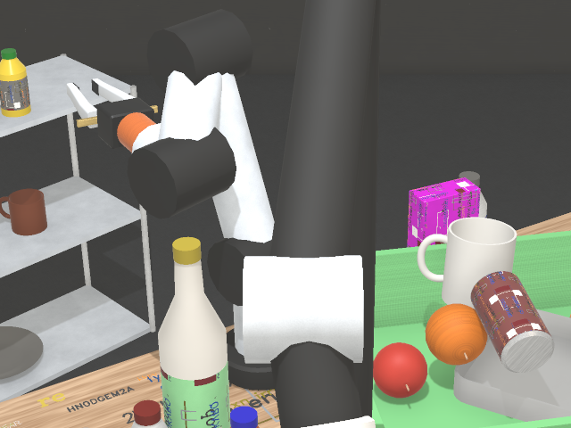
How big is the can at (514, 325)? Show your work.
True size ~ 13.2 cm
Endpoints: (488, 274), (536, 368)
Apparent size = sqrt((536 - 488)**2 + (368 - 274)**2) = 106 px
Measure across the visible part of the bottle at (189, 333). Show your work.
True size ~ 7.5 cm
Endpoints: (158, 335), (225, 331)
Apparent size = sqrt((225 - 158)**2 + (335 - 331)**2) = 67 px
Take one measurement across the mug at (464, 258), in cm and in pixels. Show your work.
True size ~ 11.3 cm
Endpoints: (440, 282), (502, 222)
Apparent size = sqrt((502 - 440)**2 + (282 - 222)**2) = 86 px
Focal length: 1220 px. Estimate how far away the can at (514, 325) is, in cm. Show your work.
Distance = focal length * true size / apparent size = 1220 * 13.2 / 106 = 151.9 cm
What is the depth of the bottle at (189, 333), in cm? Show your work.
Distance = focal length * true size / apparent size = 1220 * 7.5 / 67 = 136.6 cm
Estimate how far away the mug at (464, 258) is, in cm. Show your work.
Distance = focal length * true size / apparent size = 1220 * 11.3 / 86 = 160.3 cm
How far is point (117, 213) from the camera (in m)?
2.783
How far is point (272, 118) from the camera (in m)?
4.029
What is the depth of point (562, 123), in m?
3.955
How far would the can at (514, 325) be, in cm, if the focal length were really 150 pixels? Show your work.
Distance = focal length * true size / apparent size = 150 * 13.2 / 106 = 18.7 cm
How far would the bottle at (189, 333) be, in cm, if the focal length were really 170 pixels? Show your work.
Distance = focal length * true size / apparent size = 170 * 7.5 / 67 = 19.0 cm
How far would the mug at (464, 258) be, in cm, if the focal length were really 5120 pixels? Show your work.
Distance = focal length * true size / apparent size = 5120 * 11.3 / 86 = 672.7 cm
